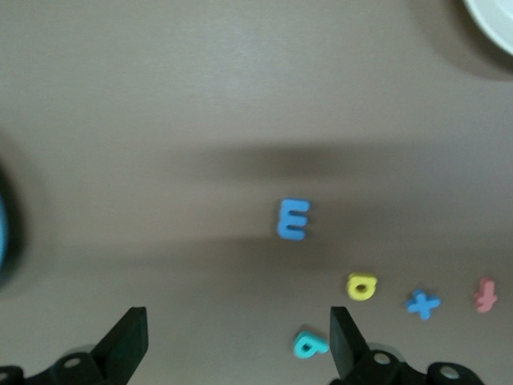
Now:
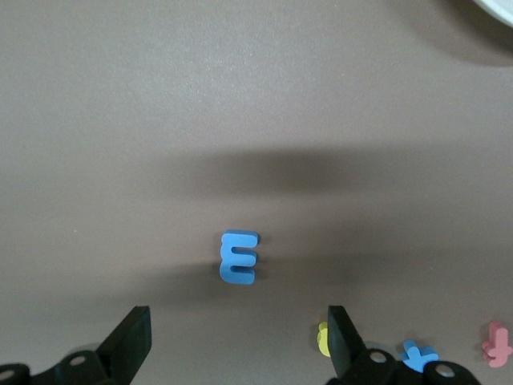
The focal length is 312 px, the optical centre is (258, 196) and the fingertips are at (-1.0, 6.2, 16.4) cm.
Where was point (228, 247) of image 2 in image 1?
[286, 210]
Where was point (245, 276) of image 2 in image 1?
[297, 233]
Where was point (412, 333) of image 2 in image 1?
[420, 284]
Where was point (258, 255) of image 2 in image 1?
[309, 217]
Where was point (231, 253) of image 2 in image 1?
[288, 215]
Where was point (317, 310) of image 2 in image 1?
[348, 264]
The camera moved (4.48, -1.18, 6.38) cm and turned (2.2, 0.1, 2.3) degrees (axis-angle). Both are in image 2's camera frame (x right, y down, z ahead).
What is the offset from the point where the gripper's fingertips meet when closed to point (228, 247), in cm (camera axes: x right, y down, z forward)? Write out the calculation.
Match in image 1: (286, 210)
Lens distortion: small
With the camera's turn undone = (286, 210) rotated by (-2.2, -0.1, -2.3) degrees = (286, 221)
Disparity in x = 286 - 228 = 58 px
Pixels from centre = 286 - 258 = 28 px
Depth = (focal length · move right - pixels from centre · move ahead) / disparity = (312 · 4.48 - 28 · 6.38) / 58 = (1397.76 - 178.64) / 58 = 1219.12 / 58 = 21.0 cm
Right of the camera = (x - centre x) · depth / focal length = (228 - 258) · 21.0 / 312 = -2.0 cm
Down from the camera = (y - centre y) · depth / focal length = (247 - 196) · 21.0 / 312 = 3.4 cm
Offset = (right, down, depth) - fingertips = (-2.0, 3.4, 21.0) - (-1.0, 6.2, 16.4) = (-1.0, -2.8, 4.6) cm
Is that point where the fingertips would close? no
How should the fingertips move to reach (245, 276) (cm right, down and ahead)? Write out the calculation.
Match in image 1: (297, 233)
Lens distortion: small
With the camera's turn undone = (297, 233) rotated by (-2.2, -0.1, -2.3) degrees = (298, 244)
Disparity in x = 298 - 245 = 53 px
Pixels from centre = 298 - 258 = 40 px
Depth = (focal length · move right - pixels from centre · move ahead) / disparity = (312 · 4.48 - 40 · 6.38) / 53 = (1397.76 - 255.2) / 53 = 1142.56 / 53 = 21.6 cm
Right of the camera = (x - centre x) · depth / focal length = (245 - 258) · 21.6 / 312 = -0.9 cm
Down from the camera = (y - centre y) · depth / focal length = (276 - 196) · 21.6 / 312 = 5.5 cm
Offset = (right, down, depth) - fingertips = (-0.9, 5.5, 21.6) - (-1.0, 6.2, 16.4) = (0.1, -0.7, 5.2) cm
Is that point where the fingertips would close? no
